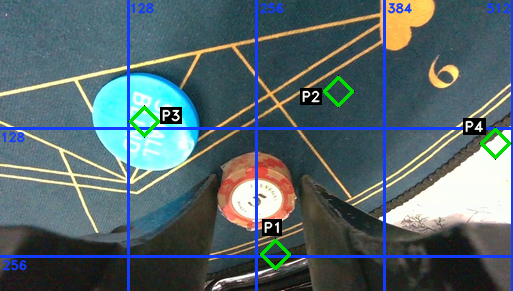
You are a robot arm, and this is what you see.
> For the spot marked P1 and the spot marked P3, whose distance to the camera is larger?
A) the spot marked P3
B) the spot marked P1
B) the spot marked P1
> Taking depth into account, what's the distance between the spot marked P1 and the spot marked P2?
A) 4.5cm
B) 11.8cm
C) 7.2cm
B) 11.8cm
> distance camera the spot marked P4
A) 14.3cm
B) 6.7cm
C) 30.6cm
A) 14.3cm
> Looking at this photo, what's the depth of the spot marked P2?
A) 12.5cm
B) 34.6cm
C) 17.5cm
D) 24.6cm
A) 12.5cm
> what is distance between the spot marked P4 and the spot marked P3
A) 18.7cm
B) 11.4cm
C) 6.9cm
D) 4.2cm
A) 18.7cm
